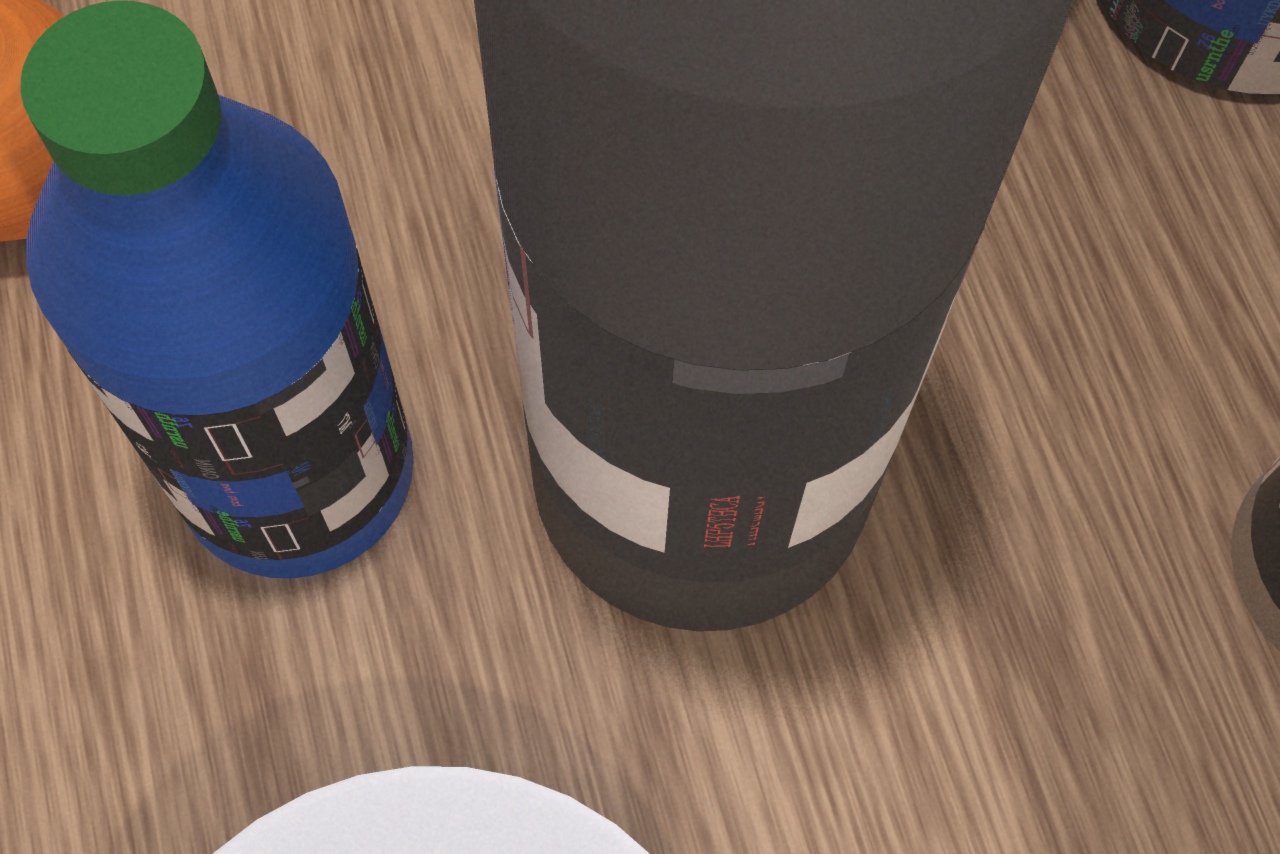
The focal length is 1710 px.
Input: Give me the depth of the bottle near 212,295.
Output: 0.309 m
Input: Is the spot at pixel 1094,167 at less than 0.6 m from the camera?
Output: yes
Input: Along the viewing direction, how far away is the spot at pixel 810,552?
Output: 0.387 m
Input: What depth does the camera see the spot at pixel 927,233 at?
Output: 0.256 m
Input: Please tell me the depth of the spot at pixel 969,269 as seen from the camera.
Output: 0.467 m
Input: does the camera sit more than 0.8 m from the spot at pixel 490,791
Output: no
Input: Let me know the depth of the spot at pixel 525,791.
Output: 0.394 m
